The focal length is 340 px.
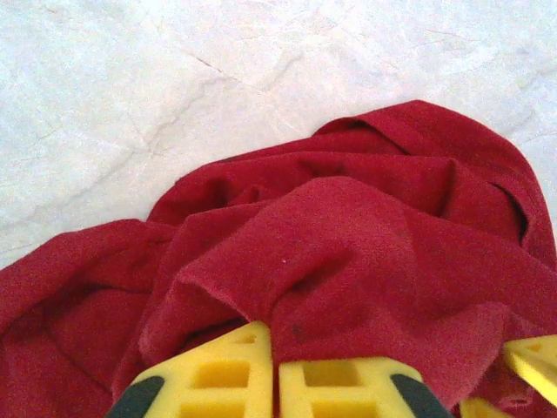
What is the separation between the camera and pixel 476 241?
0.647 feet

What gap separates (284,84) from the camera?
0.235 m

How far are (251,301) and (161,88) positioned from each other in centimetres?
17.2

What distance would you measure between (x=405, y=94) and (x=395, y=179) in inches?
3.31

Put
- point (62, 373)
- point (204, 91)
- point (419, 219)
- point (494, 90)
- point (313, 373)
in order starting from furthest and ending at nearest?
point (494, 90) > point (204, 91) > point (419, 219) > point (62, 373) > point (313, 373)

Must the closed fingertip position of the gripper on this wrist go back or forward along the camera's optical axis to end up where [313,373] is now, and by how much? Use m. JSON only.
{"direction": "back", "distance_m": 0.023}

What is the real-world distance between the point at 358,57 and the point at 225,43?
0.098m

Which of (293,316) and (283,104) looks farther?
(283,104)

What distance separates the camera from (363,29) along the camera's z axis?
0.254 metres

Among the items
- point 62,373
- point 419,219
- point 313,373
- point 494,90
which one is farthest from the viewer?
point 494,90

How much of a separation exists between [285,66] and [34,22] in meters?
0.153

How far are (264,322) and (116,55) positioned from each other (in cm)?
19.7

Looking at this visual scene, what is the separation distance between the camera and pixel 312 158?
0.208 m

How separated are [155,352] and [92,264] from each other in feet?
0.201

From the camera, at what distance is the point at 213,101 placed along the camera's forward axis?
0.727 feet

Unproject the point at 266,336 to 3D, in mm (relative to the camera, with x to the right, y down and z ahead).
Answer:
(-2, 29, 79)

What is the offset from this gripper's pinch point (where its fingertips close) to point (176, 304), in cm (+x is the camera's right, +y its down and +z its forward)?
(-3.2, -0.5, 1.7)

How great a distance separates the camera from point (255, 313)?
0.088 m

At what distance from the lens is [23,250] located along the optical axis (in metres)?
0.189

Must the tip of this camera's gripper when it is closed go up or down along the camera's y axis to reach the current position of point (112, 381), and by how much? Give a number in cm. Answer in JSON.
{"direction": "down", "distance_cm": 3.4}

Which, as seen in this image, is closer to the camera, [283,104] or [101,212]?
[101,212]

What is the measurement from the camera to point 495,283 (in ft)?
0.621

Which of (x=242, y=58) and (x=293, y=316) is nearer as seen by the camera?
(x=293, y=316)

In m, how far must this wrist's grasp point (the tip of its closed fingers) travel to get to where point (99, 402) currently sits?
0.102

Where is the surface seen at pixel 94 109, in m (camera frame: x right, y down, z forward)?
(-0.107, -0.060, 0.202)

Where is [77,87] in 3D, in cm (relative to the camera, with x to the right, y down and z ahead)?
(-11.7, -7.3, 20.1)

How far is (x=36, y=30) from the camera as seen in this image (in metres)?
0.197
